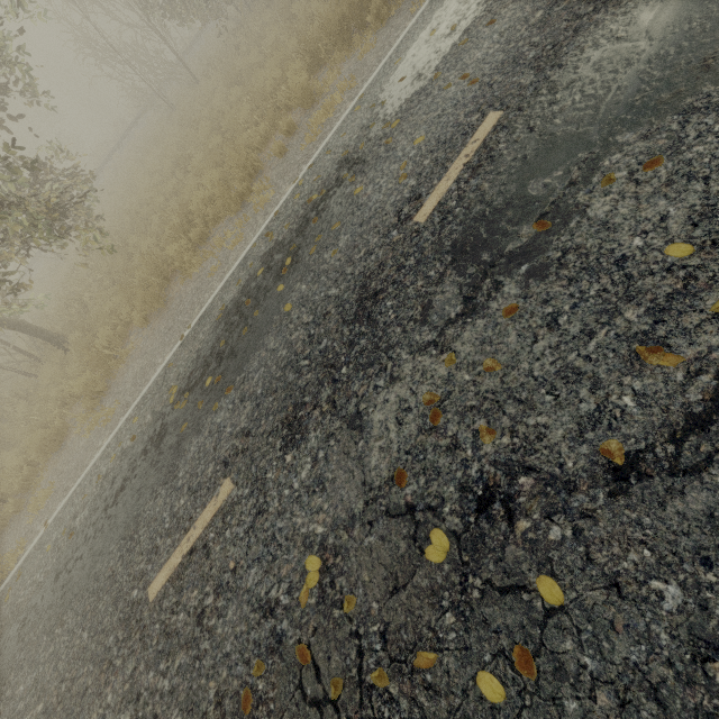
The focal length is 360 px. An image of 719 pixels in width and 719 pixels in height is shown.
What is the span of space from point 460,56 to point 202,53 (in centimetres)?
2709

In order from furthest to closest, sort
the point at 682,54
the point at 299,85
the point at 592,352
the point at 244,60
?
1. the point at 244,60
2. the point at 299,85
3. the point at 682,54
4. the point at 592,352

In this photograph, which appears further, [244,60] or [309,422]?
[244,60]

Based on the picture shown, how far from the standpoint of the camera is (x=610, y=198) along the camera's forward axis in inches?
110

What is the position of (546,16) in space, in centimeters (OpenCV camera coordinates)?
(217, -399, 418)

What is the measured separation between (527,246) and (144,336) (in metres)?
8.15

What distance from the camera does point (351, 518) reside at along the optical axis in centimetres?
289

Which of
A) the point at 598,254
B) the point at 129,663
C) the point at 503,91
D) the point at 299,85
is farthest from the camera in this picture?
the point at 299,85

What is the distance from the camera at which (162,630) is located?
354cm

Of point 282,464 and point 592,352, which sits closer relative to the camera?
point 592,352

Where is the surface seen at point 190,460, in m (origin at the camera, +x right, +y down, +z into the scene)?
(-2.13, 1.27, 4.52)

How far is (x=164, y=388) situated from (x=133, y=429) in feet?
2.88

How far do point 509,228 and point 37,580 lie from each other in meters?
8.24

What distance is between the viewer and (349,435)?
10.6 feet

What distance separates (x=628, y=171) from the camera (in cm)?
280

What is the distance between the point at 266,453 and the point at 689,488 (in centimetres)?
330

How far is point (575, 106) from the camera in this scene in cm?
336

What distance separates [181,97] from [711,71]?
23.2 meters

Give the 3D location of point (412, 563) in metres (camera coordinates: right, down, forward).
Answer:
(0.37, 1.42, 2.50)

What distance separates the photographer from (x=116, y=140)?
95.6 feet

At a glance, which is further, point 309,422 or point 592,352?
point 309,422

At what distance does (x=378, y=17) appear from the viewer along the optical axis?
789 cm

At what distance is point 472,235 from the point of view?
11.2ft
